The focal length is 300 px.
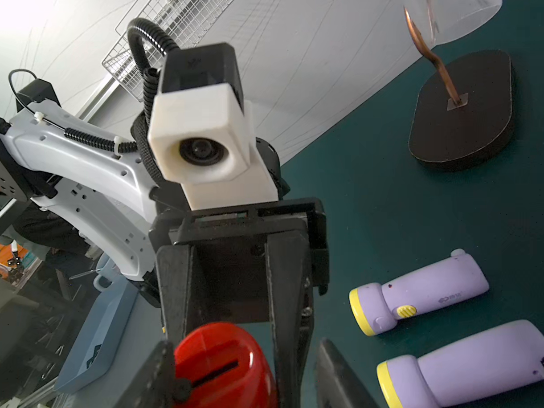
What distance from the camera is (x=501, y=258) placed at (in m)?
0.324

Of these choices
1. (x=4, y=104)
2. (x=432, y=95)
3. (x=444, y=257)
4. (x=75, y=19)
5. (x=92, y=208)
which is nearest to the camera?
(x=444, y=257)

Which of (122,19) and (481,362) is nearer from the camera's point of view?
(481,362)

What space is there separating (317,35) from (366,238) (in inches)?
16.87

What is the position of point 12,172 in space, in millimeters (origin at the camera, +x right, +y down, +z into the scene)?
(-268, -30, 279)

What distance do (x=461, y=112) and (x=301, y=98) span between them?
0.350 m

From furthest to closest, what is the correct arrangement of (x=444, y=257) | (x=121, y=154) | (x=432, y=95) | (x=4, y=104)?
(x=4, y=104) → (x=432, y=95) → (x=444, y=257) → (x=121, y=154)

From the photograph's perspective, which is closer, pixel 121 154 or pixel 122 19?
pixel 121 154

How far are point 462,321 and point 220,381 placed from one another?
29.3 centimetres

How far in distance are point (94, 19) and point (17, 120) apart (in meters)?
0.415

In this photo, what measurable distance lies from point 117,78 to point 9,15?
23.5cm

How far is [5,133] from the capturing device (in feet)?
0.846

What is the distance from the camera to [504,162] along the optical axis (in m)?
0.379

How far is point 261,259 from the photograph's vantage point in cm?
17.6

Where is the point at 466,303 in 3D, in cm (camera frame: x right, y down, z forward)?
(18.5, 8.8, 31.7)

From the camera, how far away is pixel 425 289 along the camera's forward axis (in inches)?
12.31

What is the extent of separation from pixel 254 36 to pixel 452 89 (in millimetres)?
382

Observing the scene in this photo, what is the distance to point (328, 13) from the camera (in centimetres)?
61.1

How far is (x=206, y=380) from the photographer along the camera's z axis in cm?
10.0

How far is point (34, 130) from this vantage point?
0.877ft

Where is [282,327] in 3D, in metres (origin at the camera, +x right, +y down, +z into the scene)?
(0.004, 0.054, 0.145)

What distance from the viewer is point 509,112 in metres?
0.394

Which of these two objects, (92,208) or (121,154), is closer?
(121,154)
